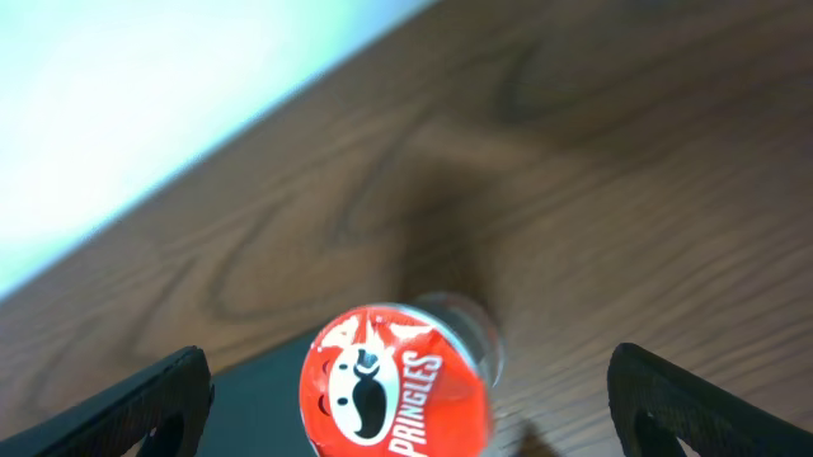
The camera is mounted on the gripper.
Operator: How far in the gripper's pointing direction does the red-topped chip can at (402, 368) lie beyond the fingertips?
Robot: Looks like 0.05 metres.
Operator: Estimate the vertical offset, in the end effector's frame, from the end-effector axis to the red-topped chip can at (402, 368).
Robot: It's 0.04 metres down in the gripper's frame.
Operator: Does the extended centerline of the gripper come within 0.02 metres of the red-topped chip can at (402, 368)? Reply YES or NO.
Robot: NO
